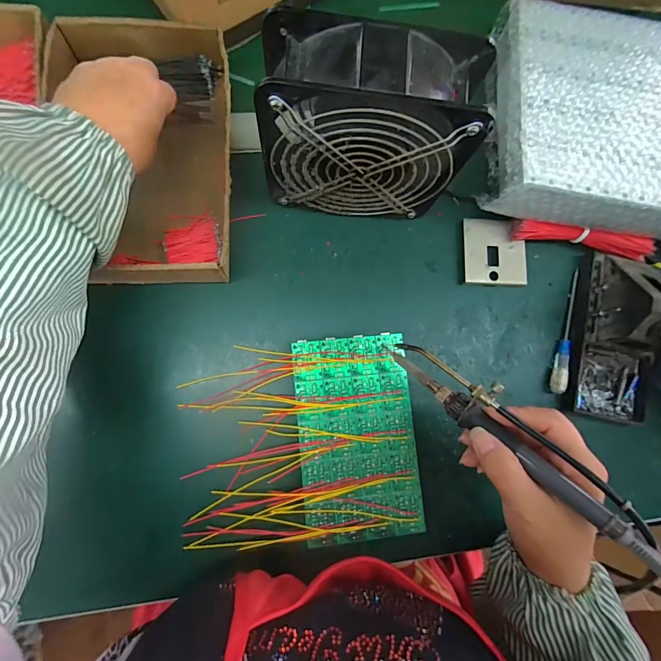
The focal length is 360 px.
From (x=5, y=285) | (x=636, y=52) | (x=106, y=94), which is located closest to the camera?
(x=5, y=285)

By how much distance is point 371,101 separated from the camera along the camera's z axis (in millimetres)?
212

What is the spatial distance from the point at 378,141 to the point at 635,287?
0.870 feet

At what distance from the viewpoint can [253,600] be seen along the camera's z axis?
0.759 ft

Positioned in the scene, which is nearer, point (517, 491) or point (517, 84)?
point (517, 491)

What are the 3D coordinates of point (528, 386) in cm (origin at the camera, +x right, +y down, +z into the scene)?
(19.5, 5.5, 35.2)

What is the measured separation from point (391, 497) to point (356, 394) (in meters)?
0.094

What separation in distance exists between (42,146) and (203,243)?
0.434 feet

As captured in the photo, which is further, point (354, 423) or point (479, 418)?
point (354, 423)

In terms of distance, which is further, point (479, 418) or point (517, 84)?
point (517, 84)

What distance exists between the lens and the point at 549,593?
0.772 ft

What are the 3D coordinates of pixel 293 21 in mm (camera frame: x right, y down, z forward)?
(-22, -184, 213)

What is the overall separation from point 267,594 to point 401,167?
31.4 centimetres

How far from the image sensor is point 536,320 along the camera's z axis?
0.360 meters

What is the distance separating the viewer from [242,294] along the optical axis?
33.2cm

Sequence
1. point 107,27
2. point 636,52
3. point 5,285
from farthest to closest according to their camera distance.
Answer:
point 636,52 > point 107,27 > point 5,285

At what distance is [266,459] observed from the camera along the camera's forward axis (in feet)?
1.029

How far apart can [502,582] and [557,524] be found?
0.310 ft

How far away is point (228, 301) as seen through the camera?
12.93 inches

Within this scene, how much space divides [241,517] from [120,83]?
343 mm

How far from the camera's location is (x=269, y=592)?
0.242 metres

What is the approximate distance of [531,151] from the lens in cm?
30.5

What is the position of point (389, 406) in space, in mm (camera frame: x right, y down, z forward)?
(53, 68, 322)
